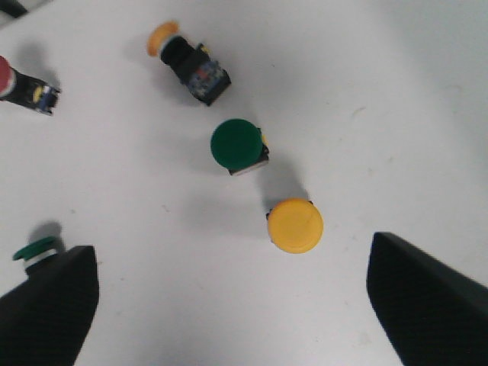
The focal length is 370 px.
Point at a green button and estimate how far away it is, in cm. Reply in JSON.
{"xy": [238, 146], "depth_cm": 28.0}
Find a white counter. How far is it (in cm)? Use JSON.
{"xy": [396, 114], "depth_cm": 33.8}
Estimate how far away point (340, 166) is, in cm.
33.9
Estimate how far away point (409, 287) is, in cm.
8.9
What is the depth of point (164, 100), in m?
0.371
